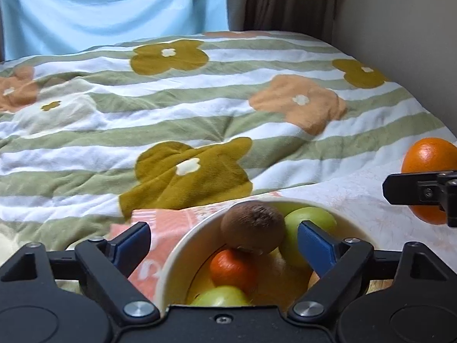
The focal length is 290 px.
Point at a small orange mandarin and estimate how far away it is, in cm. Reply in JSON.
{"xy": [232, 269], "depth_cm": 20.8}
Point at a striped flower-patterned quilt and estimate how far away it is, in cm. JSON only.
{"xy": [153, 109], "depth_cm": 74.3}
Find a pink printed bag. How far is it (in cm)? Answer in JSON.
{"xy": [172, 229], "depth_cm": 26.7}
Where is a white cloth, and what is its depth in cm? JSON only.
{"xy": [365, 202], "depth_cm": 30.5}
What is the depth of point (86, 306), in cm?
5.8
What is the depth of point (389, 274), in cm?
8.6
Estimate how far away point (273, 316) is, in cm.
6.1
